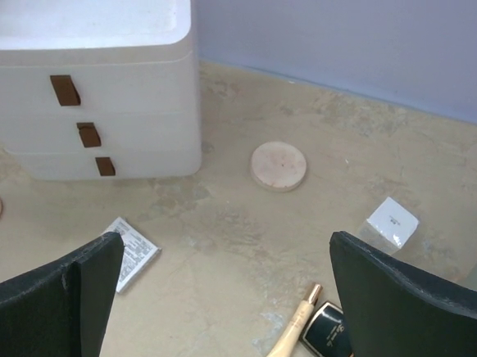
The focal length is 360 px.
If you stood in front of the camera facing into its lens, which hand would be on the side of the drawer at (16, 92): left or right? right
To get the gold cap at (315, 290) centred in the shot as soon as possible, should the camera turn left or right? right
